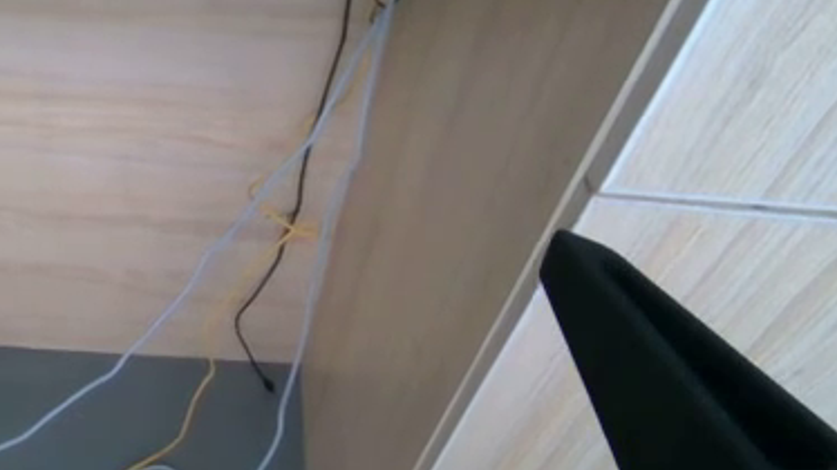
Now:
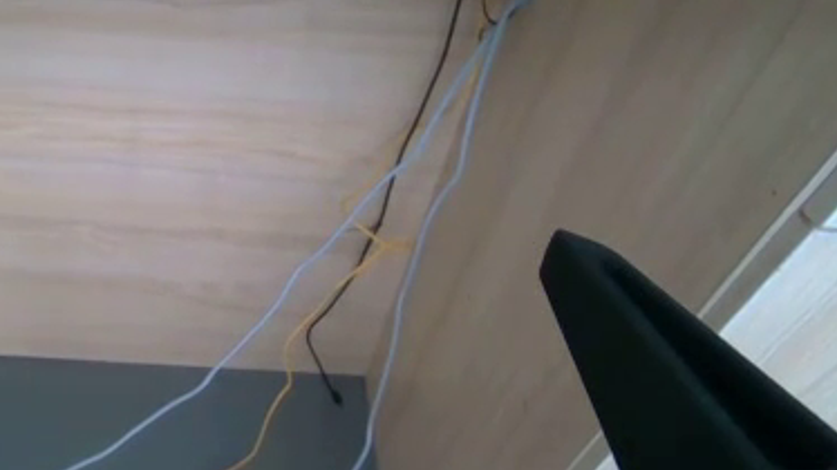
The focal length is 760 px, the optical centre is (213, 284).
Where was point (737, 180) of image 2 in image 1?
[545, 151]
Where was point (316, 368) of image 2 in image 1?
[245, 355]
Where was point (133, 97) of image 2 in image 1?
[41, 81]
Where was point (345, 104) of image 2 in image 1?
[251, 88]
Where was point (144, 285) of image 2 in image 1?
[71, 271]
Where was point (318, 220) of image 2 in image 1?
[236, 206]
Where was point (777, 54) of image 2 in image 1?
[573, 25]
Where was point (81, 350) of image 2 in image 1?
[16, 336]
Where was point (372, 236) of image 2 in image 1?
[286, 222]
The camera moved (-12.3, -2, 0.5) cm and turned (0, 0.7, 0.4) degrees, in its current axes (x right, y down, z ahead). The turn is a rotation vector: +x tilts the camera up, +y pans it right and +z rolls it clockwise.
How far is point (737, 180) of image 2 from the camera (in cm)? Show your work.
Match in image 1: (545, 151)
Lens distortion: small
Without the rotation = (545, 151) rotated by (0, -0.7, -0.4) degrees = (533, 149)
Disparity in x = 533 - 737 = -204 px
Pixels from centre = 533 - 213 = 320 px
Depth = (focal length * move right - pixels from centre * move ahead) / disparity = (760 * (-12.3) - 320 * 0.5) / (-204) = (-9348 - 160) / (-204) = -9508 / (-204) = 46.6 cm
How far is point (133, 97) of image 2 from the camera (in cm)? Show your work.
Match in image 1: (41, 81)
Lens distortion: small
Without the rotation = (41, 81) rotated by (0, -0.7, -0.4) degrees = (30, 82)
Disparity in x = 30 - 133 = -103 px
Pixels from centre = 30 - 213 = -183 px
Depth = (focal length * move right - pixels from centre * move ahead) / disparity = (760 * (-12.3) - (-183) * 0.5) / (-103) = (-9348 - (-91.5)) / (-103) = -9256.5 / (-103) = 89.9 cm
